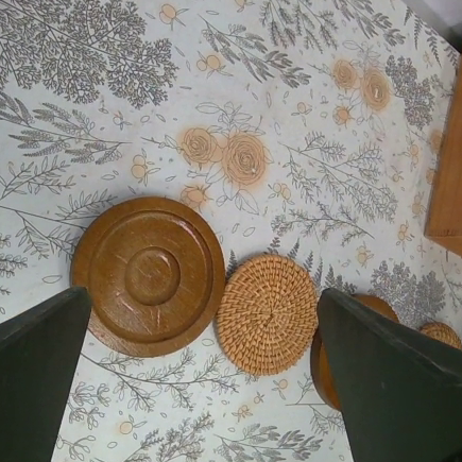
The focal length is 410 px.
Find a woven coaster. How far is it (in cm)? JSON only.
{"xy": [268, 307], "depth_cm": 33.1}
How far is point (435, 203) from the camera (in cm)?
43.3
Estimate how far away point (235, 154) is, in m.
0.324
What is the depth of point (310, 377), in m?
0.359
